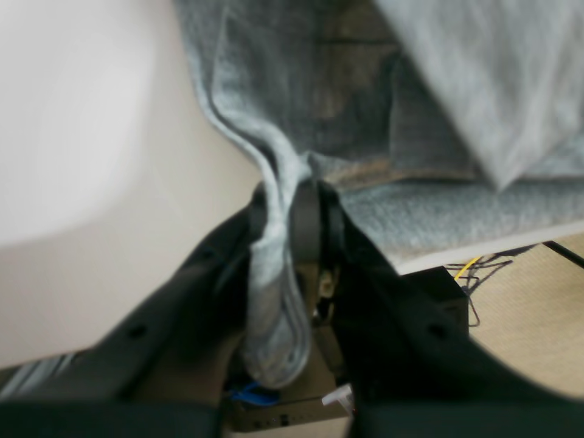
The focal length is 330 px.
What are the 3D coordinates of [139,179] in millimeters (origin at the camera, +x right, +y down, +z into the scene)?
(-58, -15, 124)

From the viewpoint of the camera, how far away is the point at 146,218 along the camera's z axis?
131mm

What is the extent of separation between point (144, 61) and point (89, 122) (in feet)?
0.100

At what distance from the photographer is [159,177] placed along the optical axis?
4.87 inches

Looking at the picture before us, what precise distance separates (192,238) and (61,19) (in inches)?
3.29

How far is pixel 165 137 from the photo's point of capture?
0.384 feet

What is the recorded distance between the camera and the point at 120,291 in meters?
0.148

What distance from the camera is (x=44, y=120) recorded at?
11.6 cm

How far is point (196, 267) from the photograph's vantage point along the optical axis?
0.081 metres

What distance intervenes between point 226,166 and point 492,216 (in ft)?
0.371

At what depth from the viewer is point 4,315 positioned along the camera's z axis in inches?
6.19

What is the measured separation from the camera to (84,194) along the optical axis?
128 millimetres

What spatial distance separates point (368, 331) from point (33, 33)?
0.135 metres

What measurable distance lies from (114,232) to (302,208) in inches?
3.37

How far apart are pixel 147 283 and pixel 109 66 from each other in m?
0.087

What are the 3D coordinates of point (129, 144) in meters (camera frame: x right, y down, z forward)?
(-0.058, -0.027, 0.119)

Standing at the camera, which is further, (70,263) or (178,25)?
(70,263)

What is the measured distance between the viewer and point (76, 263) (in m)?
0.142

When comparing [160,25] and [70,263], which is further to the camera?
[70,263]

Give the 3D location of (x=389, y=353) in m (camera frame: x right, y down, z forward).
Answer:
(0.020, 0.027, 0.067)
